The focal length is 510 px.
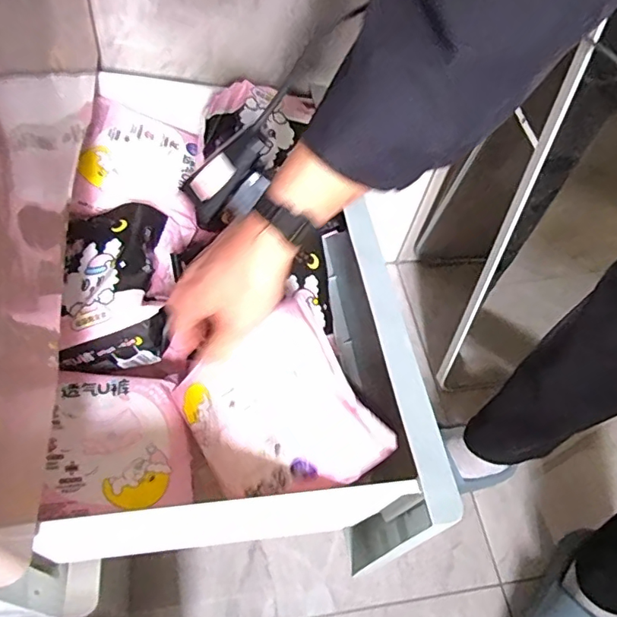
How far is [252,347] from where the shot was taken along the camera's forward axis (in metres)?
0.432

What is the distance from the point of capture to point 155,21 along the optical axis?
598 millimetres

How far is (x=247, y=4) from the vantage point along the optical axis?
601mm

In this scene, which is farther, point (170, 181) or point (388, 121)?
point (170, 181)

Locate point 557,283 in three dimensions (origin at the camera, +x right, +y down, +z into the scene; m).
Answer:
(0.578, -0.057, 1.192)

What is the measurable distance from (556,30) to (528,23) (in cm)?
1.8

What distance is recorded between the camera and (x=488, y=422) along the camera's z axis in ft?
2.272

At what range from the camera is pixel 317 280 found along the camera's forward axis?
58.2 cm

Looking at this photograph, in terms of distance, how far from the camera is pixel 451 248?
1047mm

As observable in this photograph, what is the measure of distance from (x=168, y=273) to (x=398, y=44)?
13.80 inches

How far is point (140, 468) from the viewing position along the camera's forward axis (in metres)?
0.460

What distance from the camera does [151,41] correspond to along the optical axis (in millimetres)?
615

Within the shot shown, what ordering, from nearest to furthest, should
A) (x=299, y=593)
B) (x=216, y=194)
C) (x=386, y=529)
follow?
(x=216, y=194)
(x=386, y=529)
(x=299, y=593)

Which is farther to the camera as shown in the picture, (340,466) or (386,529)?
(386,529)

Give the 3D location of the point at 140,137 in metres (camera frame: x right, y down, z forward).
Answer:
(-0.197, -0.200, 0.601)

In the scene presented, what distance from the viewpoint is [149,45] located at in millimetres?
619

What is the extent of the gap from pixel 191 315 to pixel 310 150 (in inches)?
6.12

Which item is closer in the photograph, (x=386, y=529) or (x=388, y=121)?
(x=388, y=121)

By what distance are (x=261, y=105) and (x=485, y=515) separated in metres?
0.660

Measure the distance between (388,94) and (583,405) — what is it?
46.5cm

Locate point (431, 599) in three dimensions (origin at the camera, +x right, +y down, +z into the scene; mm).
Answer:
(168, 399, 702)

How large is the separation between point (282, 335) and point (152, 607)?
45.6 centimetres

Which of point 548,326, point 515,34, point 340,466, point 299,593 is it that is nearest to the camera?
point 515,34
